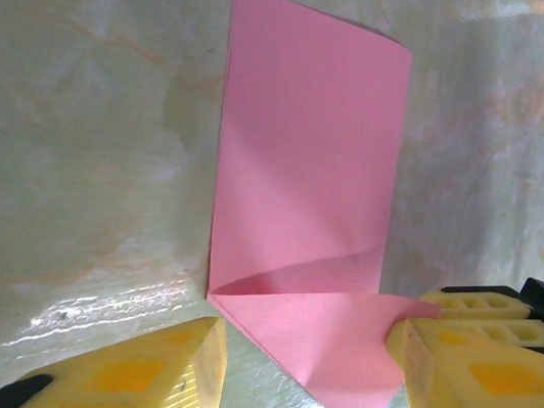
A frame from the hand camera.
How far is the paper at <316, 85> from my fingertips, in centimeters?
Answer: 8.7 centimeters
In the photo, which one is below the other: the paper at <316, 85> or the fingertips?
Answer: the fingertips
